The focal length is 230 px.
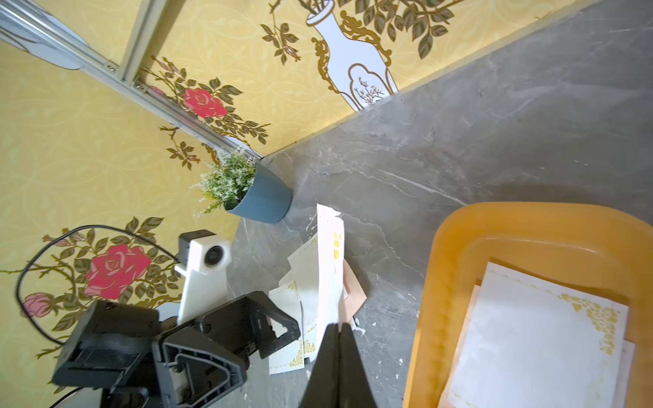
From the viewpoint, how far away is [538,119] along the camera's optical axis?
303mm

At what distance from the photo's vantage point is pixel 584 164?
0.255 meters

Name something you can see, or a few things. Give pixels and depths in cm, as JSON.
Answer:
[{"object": "potted plant", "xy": [247, 190], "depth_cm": 50.9}, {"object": "mustard-yellow storage box", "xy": [445, 268], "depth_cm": 26.7}]

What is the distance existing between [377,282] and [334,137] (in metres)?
0.365

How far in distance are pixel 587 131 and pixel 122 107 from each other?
950mm

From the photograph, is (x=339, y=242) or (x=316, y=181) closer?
(x=339, y=242)

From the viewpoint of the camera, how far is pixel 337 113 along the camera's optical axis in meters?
0.611

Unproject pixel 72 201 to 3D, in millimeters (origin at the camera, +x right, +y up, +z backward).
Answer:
(-607, 10, -531)

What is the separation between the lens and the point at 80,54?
55.6 centimetres

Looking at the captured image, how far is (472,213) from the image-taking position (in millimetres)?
248

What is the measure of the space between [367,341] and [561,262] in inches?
9.53

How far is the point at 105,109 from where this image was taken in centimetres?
59.5

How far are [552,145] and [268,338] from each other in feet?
1.277

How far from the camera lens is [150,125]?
66.2 cm

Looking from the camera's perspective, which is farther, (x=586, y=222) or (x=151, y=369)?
(x=151, y=369)

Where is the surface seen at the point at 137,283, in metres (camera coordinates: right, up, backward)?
(-0.515, -0.191, -0.601)

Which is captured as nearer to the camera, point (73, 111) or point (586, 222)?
point (586, 222)

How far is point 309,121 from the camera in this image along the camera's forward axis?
65.3cm
